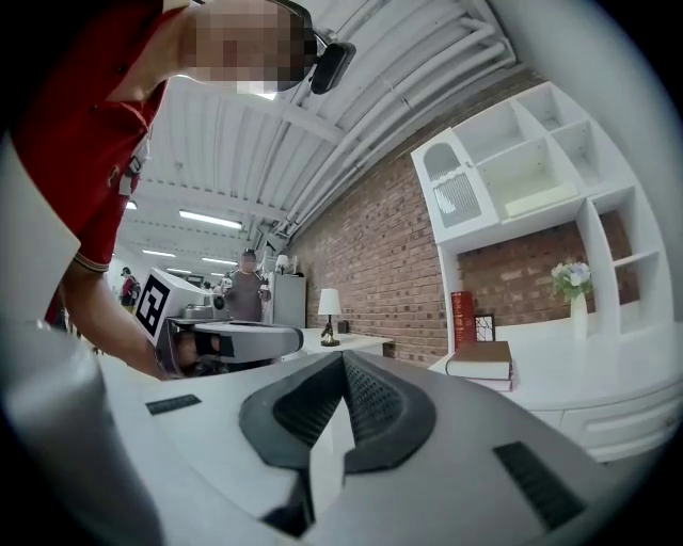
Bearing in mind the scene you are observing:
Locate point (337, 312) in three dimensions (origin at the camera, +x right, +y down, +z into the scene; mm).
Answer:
(-38, 268, 1051)

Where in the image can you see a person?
(249, 290)

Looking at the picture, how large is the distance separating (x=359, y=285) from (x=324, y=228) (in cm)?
117.7

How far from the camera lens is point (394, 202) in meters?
1.355

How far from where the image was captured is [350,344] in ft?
3.388

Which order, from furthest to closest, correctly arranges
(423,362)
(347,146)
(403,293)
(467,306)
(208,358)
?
(347,146) → (403,293) → (423,362) → (467,306) → (208,358)

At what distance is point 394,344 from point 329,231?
1690 mm

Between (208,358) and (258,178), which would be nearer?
(208,358)

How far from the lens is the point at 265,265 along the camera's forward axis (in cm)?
273.6

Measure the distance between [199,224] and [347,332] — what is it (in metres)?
4.371

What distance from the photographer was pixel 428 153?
0.764 m

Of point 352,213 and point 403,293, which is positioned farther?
point 352,213

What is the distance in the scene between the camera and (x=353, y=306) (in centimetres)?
164.2

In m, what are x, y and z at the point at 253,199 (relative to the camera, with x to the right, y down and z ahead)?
(-1.655, -1.338, 2.608)

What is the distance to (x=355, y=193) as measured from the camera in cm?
184.8

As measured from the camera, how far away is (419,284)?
108.9 centimetres

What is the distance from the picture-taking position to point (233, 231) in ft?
12.318

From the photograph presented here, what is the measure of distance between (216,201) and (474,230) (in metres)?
3.477
